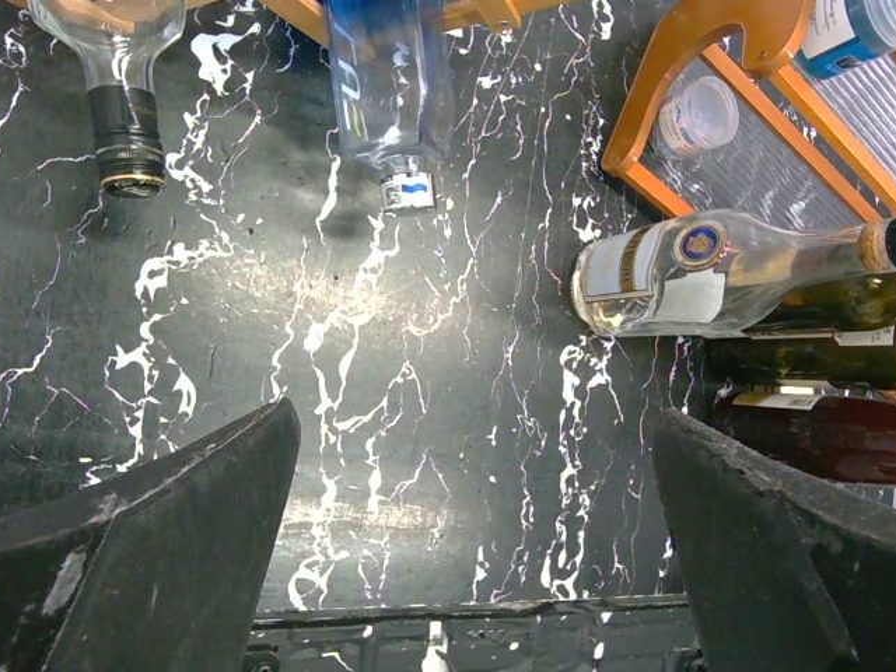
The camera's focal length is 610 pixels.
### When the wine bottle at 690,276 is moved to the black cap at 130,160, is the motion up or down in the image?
up

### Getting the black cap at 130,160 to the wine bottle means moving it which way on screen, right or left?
right

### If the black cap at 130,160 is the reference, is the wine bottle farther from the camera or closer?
farther

